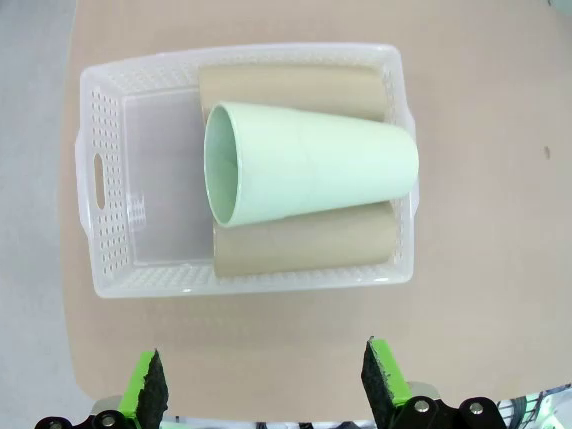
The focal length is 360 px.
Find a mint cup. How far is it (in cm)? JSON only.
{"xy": [277, 162], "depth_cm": 21.7}
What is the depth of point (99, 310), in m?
0.39
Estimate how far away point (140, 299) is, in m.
0.39
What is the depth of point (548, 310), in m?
0.38
